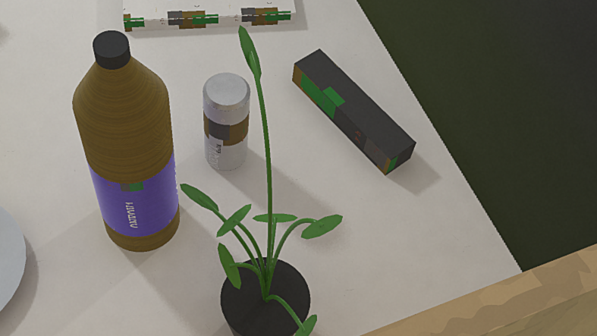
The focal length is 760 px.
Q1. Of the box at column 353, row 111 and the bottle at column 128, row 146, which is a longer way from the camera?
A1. box

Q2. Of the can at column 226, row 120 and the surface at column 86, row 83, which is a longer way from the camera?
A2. can at column 226, row 120

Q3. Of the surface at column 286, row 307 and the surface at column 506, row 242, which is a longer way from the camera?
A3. surface at column 506, row 242

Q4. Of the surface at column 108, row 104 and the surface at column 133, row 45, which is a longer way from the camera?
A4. surface at column 133, row 45

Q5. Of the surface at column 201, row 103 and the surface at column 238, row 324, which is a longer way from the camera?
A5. surface at column 201, row 103

